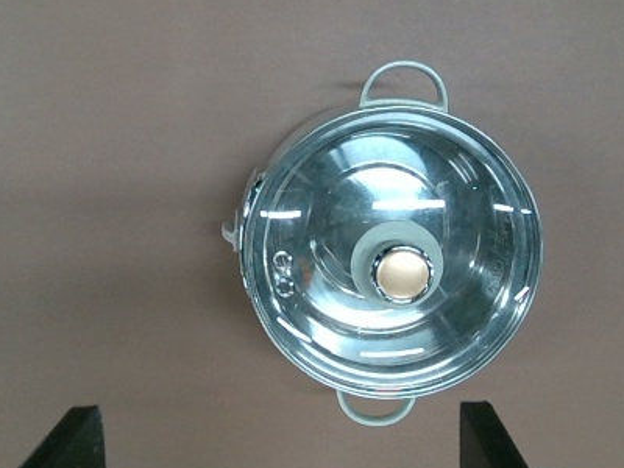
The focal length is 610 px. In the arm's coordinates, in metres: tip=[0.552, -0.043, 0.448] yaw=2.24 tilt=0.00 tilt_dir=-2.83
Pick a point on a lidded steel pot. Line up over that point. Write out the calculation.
Lidded steel pot: at (393, 258)
Where the gripper would land: (305, 211)
Offset right in the picture ≈ 0.065 m
Offset up in the picture ≈ -0.017 m
Picture right, in the arm's axes = (cos(yaw), sin(yaw)) = (cos(2.24), sin(2.24)) = (-0.620, 0.784)
Picture up, in the arm's axes = (-sin(yaw), cos(yaw)) = (-0.784, -0.620)
Move = offset right · picture right + offset up · picture up = 0.065 · (-0.620, 0.784) + (-0.017) · (-0.784, -0.620) = (-0.027, 0.062) m
New position = tip + move = (0.552, -0.043) + (-0.027, 0.062) = (0.525, 0.019) m
Distance to move = √((-0.027)² + 0.062²) = 0.068 m
Lined up already (within 0.02 m)? 0.068 ≥ 0.02, so no
